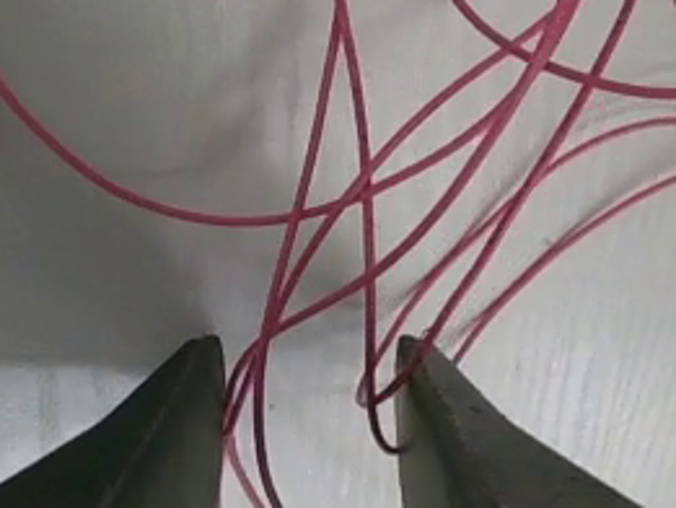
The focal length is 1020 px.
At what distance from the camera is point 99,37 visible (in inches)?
4.88

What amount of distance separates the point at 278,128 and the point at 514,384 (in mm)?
67

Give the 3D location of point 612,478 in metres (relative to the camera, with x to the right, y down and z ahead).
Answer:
(0.053, 0.044, 0.198)

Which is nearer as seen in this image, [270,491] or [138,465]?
[138,465]

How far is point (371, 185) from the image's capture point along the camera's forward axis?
14.8 centimetres

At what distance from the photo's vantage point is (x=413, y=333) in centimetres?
16.3

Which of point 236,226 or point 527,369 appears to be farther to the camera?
point 527,369

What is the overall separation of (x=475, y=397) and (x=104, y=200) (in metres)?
0.06

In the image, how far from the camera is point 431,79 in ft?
0.47

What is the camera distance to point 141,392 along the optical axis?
0.12 metres

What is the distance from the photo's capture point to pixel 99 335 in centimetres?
14.2

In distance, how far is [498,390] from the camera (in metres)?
0.18

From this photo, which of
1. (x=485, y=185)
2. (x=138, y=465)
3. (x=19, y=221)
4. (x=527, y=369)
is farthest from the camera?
(x=527, y=369)

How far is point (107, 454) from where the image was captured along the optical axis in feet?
0.31

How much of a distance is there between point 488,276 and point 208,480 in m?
0.06

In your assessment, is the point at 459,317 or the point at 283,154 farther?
the point at 459,317

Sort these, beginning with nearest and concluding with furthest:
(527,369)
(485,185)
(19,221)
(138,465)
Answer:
(138,465) < (19,221) < (485,185) < (527,369)

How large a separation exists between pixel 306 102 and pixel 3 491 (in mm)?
70

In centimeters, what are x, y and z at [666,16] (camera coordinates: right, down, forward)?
(4.9, -3.6, 15.5)

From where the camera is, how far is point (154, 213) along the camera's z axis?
13.7 cm

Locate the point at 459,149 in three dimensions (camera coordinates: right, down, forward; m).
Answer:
(0.017, -0.015, 0.151)

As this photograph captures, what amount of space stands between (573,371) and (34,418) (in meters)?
0.09

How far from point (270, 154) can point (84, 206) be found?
0.03m
